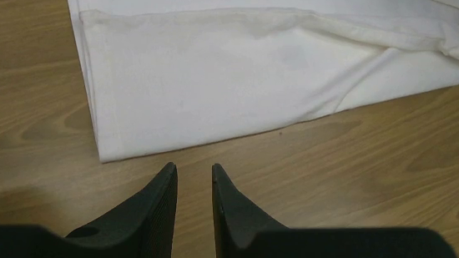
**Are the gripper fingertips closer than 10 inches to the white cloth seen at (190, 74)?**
Yep.

